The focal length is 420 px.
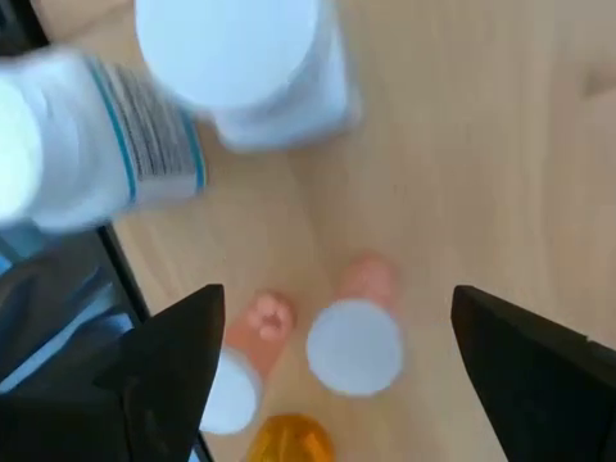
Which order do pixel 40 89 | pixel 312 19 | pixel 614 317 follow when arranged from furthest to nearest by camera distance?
pixel 614 317 → pixel 40 89 → pixel 312 19

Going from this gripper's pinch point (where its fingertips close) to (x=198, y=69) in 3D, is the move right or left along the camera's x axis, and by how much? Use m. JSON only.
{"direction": "left", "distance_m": 0.032}

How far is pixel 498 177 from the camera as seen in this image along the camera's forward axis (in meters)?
0.155

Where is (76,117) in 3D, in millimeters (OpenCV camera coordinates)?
(-61, -30, 108)

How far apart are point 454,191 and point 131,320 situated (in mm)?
201

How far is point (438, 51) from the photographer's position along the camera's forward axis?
0.151 m

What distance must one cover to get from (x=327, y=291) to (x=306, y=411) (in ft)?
0.198

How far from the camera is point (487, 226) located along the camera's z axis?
15.9 centimetres

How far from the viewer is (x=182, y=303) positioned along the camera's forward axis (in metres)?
0.088

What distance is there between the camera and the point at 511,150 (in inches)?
6.00

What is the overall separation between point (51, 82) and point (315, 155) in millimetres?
92

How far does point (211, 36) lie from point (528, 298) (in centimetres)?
14.6

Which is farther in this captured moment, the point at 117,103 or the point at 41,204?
the point at 117,103

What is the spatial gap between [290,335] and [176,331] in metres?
0.110

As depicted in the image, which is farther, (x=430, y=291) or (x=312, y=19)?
(x=430, y=291)

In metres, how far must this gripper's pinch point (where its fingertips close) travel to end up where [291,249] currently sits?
0.071

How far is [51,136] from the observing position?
100 millimetres

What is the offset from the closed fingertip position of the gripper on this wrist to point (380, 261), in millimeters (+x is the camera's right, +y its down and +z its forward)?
(20, -6, 61)

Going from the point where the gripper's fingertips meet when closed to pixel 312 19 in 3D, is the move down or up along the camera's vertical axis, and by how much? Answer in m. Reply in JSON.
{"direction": "up", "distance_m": 0.058}

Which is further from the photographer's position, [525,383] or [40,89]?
[40,89]

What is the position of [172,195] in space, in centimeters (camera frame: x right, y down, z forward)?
(-5.0, -1.3, 15.4)

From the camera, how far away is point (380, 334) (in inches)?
4.41

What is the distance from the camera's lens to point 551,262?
0.515 feet

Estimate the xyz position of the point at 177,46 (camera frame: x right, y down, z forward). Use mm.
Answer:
(-27, -38, 85)

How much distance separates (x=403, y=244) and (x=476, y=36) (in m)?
0.080

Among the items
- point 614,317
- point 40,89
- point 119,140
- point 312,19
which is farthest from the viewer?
point 614,317

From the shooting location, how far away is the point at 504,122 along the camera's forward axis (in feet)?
0.495
